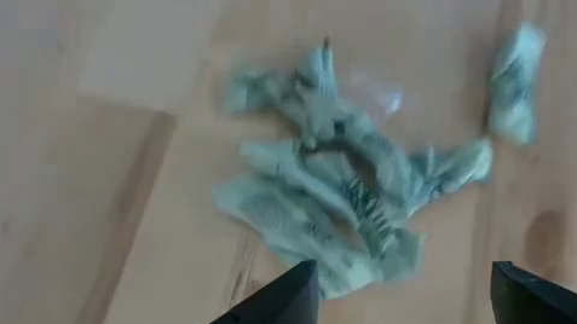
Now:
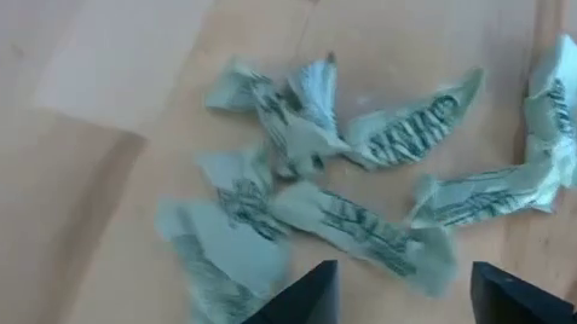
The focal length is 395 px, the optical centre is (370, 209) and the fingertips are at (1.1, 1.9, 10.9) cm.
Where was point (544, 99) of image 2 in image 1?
[503, 77]
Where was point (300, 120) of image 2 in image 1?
[314, 95]
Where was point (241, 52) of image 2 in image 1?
[248, 47]
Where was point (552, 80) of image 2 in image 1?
[509, 62]
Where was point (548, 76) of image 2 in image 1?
[506, 59]
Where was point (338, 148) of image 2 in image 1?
[349, 113]
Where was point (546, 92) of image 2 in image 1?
[504, 72]
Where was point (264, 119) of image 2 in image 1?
[282, 107]
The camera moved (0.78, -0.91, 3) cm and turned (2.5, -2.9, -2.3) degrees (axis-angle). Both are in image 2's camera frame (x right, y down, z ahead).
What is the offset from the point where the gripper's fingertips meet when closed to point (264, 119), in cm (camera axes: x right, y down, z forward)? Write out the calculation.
Same point in image 1: (282, 107)
Lens distortion: small
Corrected for the turn = (282, 107) rotated by (-2.5, 2.9, 2.3) degrees = (307, 123)
Shift in x = 307 - 264 = 43 px
Pixels from centre = 307 - 370 = -63 px
Depth = (focal length × move right - pixels from centre × move ahead) / shift = (395 × 0.78 - (-63) × 3) / 43 = (308.1 - (-189)) / 43 = 497.1 / 43 = 11.6 cm
Right of the camera = (x - centre x) × depth / focal length = (264 - 370) × 11.6 / 395 = -3.1 cm
Down from the camera = (y - centre y) × depth / focal length = (119 - 209) × 11.6 / 395 = -2.6 cm
From the fingertips = (right, down, depth) - fingertips = (-3.1, -2.6, 11.6) - (1.1, 1.9, 10.9) = (-4.2, -4.5, 0.7) cm
If I closed now, would that point be between the fingertips? no
